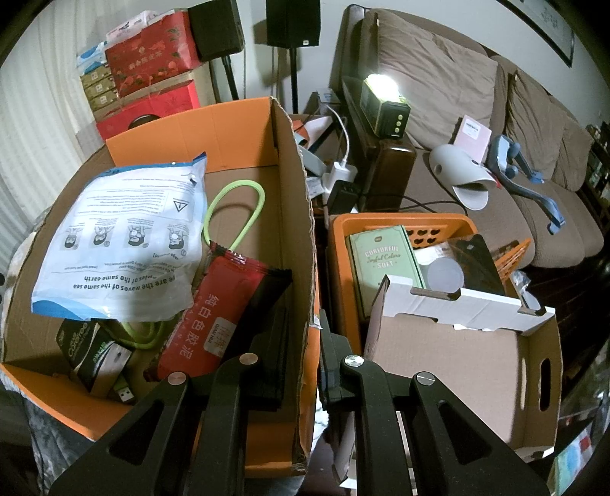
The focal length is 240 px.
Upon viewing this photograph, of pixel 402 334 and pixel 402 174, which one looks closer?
pixel 402 334

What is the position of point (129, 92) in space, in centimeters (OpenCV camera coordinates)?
(-52.6, -49.8, 44.8)

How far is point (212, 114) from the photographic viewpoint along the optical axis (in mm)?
222

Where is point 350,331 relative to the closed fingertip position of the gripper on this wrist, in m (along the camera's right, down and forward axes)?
(0.053, 0.047, 0.110)

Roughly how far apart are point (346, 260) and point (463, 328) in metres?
0.172

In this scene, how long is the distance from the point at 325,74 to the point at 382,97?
27.74 inches

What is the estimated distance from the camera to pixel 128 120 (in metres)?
0.454

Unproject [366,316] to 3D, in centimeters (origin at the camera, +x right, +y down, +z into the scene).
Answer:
(7.5, 7.0, 24.9)

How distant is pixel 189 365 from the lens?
0.109 meters

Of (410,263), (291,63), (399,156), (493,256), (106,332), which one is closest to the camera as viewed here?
(106,332)

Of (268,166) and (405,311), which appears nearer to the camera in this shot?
(405,311)

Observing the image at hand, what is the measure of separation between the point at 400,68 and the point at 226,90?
2.249ft

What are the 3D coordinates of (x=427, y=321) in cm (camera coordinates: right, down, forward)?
(14.2, 7.5, 22.5)

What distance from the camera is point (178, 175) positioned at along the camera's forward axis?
0.220 metres

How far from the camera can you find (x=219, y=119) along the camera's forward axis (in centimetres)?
22.8

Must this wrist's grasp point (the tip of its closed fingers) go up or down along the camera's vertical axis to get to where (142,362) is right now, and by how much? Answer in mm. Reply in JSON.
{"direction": "down", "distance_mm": 53}

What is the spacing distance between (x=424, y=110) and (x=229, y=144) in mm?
674

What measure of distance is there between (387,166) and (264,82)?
81.7cm

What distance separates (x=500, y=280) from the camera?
0.775 ft

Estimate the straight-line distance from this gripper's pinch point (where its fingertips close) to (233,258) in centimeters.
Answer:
6.5

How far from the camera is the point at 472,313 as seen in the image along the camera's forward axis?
19.6 cm

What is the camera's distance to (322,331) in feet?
0.295

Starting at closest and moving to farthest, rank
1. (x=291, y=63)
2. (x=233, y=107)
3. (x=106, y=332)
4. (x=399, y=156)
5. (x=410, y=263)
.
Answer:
1. (x=106, y=332)
2. (x=233, y=107)
3. (x=410, y=263)
4. (x=399, y=156)
5. (x=291, y=63)

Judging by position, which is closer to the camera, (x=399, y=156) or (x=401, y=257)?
(x=401, y=257)

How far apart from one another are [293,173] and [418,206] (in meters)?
0.414

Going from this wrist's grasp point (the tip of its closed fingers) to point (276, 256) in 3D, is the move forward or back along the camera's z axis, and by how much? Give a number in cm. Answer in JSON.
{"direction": "forward", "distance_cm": 7.6}

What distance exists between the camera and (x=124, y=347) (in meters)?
0.150
